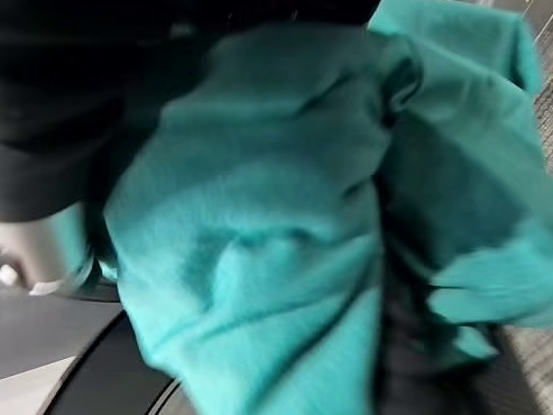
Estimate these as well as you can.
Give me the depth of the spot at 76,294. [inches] 3.2 in
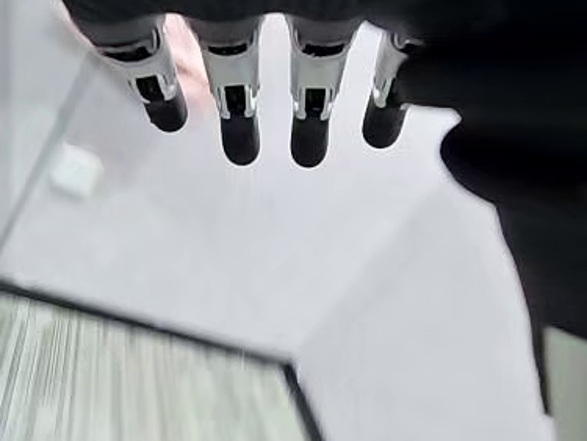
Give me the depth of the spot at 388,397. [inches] 39.3 in
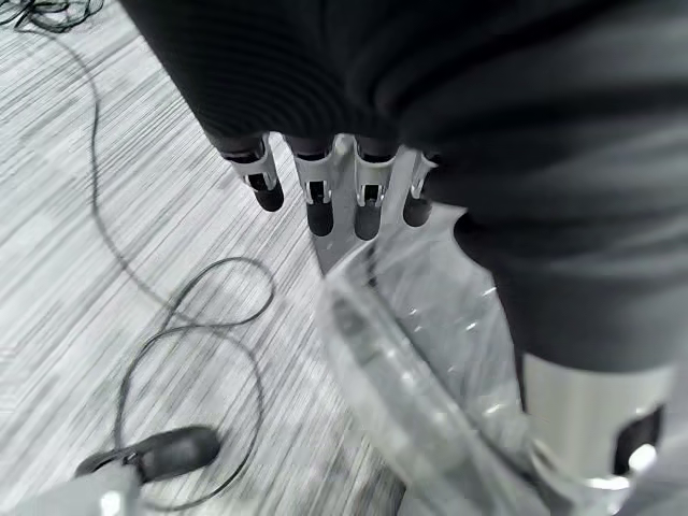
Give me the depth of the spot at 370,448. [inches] 22.2 in
